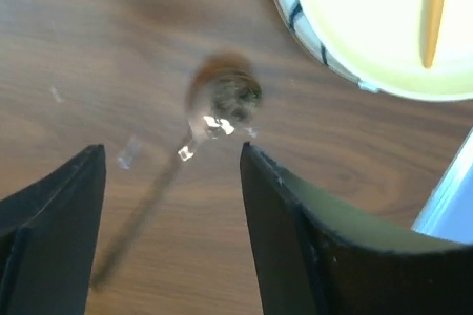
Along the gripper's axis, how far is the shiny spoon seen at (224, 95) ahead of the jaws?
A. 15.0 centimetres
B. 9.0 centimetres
B
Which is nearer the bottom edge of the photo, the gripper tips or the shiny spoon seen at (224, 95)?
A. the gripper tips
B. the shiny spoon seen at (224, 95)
A
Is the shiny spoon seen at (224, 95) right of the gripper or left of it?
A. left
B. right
B
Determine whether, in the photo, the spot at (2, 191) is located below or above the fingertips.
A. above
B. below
B
